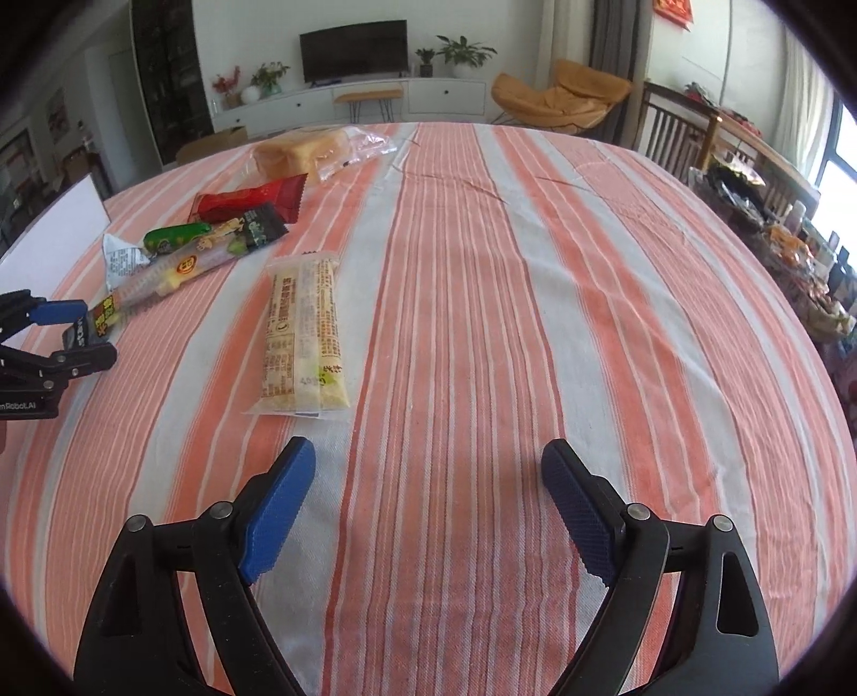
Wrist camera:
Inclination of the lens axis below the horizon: 52 degrees
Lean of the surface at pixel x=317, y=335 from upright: 82 degrees
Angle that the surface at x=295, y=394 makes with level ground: 18 degrees
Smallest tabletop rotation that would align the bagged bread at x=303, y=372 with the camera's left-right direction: 79 degrees
